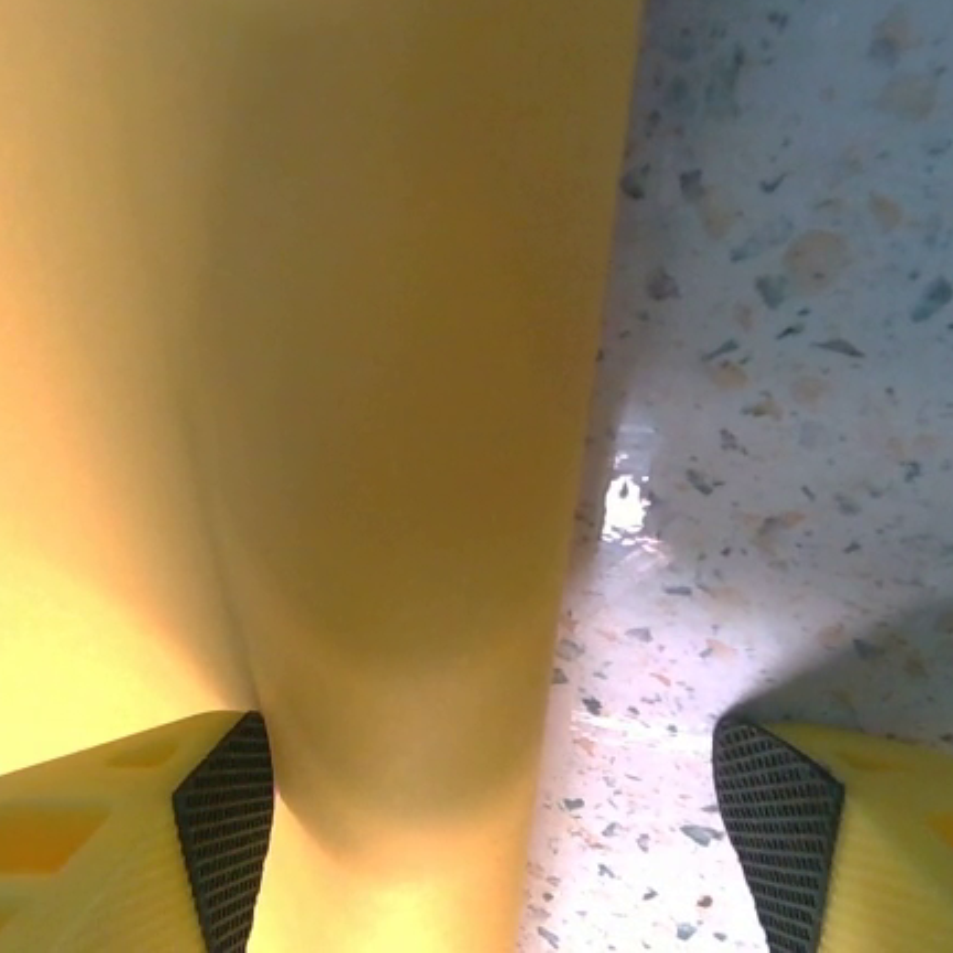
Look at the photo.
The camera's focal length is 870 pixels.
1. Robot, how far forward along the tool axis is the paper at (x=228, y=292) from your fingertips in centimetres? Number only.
1.0
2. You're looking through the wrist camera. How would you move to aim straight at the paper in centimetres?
2.6 left, then 4.8 up
